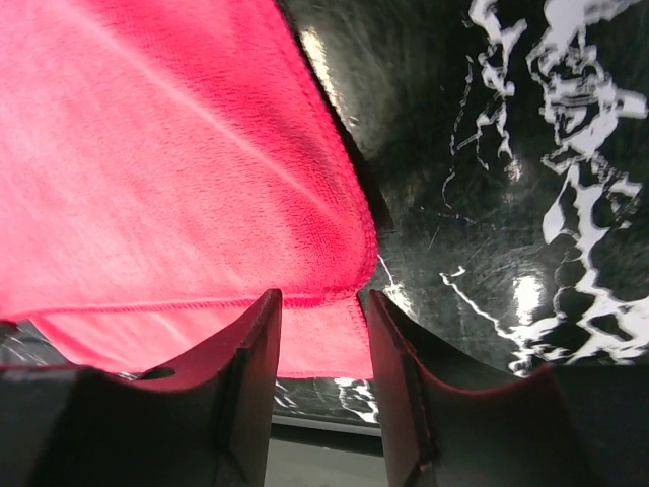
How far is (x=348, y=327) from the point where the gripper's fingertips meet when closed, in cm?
5.8

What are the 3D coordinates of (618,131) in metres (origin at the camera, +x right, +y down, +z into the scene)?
(0.085, -0.034, 0.115)

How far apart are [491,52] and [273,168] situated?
0.274ft

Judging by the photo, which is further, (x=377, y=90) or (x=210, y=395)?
(x=377, y=90)

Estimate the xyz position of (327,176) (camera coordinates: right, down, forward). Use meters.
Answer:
(-0.001, -0.027, 0.149)

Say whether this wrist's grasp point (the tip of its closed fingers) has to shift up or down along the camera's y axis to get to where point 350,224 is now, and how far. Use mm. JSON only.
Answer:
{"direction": "up", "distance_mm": 29}

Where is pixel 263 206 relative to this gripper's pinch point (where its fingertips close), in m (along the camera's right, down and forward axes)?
(-0.026, -0.037, 0.019)

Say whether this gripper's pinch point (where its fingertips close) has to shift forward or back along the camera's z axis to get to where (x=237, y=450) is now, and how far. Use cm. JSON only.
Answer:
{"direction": "back", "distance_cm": 6.6}

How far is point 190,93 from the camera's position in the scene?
0.472 ft

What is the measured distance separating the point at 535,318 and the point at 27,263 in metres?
0.311

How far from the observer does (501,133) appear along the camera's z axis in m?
0.126

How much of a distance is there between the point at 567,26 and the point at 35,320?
385 millimetres

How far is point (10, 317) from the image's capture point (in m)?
0.322

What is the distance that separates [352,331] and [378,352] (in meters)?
0.073

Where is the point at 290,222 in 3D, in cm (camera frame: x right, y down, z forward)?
(-1.6, -1.1, 16.8)

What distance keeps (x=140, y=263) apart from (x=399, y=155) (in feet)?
0.532

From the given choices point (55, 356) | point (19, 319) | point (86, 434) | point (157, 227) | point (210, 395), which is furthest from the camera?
point (55, 356)

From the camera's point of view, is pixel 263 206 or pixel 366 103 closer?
pixel 366 103

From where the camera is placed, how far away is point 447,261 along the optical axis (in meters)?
0.162

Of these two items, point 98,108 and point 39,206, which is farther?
point 39,206

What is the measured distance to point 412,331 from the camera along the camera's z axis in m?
0.102

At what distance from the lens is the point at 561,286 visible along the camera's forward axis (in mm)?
152

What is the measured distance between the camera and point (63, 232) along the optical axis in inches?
9.17

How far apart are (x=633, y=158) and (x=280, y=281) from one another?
14.3 centimetres

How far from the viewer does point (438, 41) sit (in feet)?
0.382

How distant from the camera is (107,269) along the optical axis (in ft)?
0.790

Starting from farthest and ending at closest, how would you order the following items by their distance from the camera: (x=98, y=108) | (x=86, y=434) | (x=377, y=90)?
(x=98, y=108)
(x=377, y=90)
(x=86, y=434)
